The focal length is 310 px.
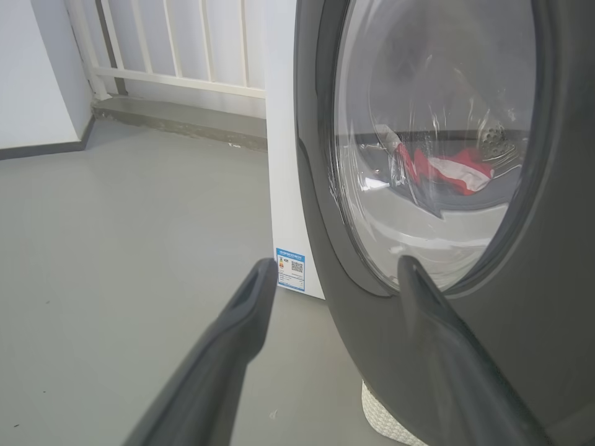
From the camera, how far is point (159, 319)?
67.2 cm

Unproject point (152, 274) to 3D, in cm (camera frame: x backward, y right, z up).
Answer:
(-78.3, -35.1, -12.5)

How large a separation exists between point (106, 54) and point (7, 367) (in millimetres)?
1308

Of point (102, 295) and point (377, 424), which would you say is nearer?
point (377, 424)

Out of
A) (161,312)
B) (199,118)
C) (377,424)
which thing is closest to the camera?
(377,424)

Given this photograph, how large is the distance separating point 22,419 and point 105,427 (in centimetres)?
14.1

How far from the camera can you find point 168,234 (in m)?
0.909

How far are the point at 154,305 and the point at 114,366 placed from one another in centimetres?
14.1

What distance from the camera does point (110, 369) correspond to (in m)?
0.582

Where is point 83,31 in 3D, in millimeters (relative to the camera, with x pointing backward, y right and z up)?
(-1311, -893, 799)

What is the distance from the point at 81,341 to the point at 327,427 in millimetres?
498

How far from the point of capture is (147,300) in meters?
0.715

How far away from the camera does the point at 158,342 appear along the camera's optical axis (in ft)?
2.056

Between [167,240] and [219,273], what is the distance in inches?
8.34

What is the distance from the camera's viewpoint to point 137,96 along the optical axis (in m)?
1.505

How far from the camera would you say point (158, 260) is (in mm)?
820

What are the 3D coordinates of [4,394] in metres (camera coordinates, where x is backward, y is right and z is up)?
(-0.546, -0.495, -0.290)

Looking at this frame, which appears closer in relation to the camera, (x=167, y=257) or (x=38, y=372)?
(x=38, y=372)

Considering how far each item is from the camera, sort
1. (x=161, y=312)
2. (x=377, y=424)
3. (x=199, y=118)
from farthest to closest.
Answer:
(x=199, y=118), (x=161, y=312), (x=377, y=424)

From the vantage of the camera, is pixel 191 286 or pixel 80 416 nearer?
pixel 80 416

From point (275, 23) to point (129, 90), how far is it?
136.1 cm

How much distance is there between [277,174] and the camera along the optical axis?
1.824ft

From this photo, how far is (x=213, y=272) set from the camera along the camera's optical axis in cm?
78.3
